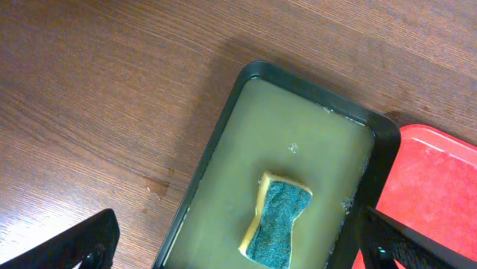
Prompt: Does the sponge located at column 284, row 199 lie closer than 9 inches to the tips of the claw? True or false?
Response: True

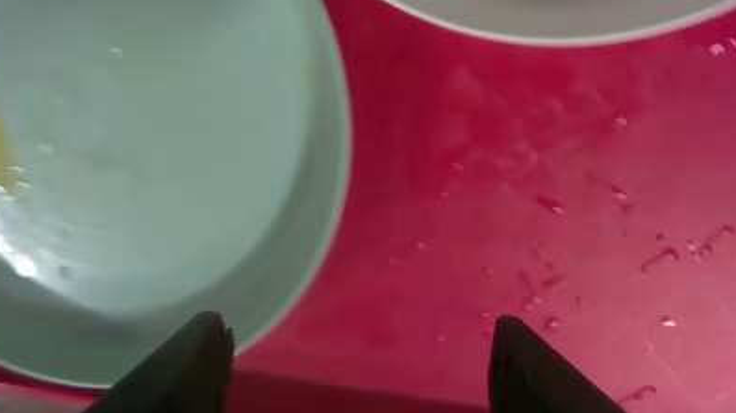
Prompt: Does the red tray located at column 670, row 193 lie closer than 3 inches to the tips of the claw? True or false?
Response: False

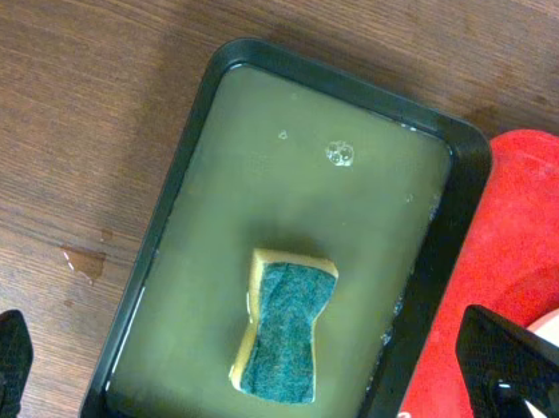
Prompt: Does the sponge located at column 292, row 278 lie closer than 4 inches to the tips of the claw? True or false?
Response: False

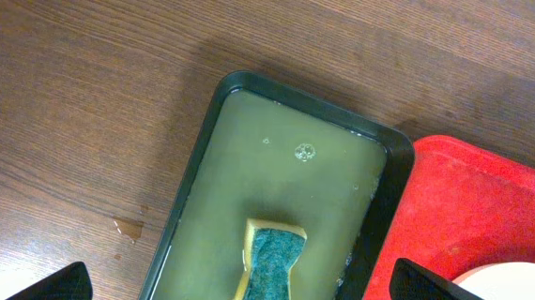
Prompt: Does the sponge located at column 274, row 239 lie closer than 10 inches to the tips of the claw? True or false?
Response: True

